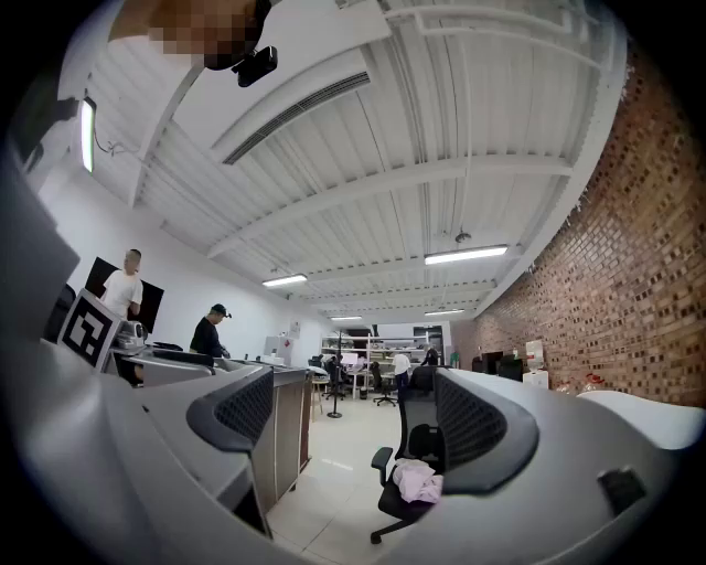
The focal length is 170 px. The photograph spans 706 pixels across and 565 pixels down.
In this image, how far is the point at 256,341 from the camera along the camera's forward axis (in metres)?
3.822

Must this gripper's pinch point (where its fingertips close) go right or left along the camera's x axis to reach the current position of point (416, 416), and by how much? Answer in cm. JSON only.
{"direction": "right", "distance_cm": 42.4}

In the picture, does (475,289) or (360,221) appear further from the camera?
(475,289)

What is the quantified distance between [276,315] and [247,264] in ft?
5.721

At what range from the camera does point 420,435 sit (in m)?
0.862

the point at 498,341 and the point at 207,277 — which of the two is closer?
the point at 207,277

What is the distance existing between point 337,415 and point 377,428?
89.7cm

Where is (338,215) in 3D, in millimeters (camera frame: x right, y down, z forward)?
(-252, -966, 2166)

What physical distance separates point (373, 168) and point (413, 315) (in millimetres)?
4913

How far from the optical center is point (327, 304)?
5.329 metres

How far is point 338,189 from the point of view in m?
1.707

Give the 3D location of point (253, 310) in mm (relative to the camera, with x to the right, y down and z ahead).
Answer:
(-2638, 626, 3825)

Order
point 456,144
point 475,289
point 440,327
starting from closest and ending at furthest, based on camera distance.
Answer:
point 456,144
point 475,289
point 440,327

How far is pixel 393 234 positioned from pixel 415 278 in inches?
66.40

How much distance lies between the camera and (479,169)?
3.816 ft

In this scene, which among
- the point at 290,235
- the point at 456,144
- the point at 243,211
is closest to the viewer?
the point at 456,144

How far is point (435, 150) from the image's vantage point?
1.245 metres

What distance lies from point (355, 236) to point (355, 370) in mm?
4103

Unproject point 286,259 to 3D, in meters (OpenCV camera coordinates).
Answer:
(-1.468, -0.549, 3.296)

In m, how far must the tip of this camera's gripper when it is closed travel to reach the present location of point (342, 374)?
5.047

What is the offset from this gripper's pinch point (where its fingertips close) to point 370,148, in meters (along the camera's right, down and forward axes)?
(0.136, -1.364, 1.206)

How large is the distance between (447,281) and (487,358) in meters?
2.010

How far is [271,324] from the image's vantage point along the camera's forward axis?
14.302 feet

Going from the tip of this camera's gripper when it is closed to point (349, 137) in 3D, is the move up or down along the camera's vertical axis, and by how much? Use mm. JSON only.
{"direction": "up", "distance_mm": 1413}

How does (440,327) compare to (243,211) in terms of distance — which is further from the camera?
(440,327)

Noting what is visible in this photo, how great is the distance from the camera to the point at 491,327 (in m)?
3.750

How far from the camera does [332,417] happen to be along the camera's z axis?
271.2 centimetres
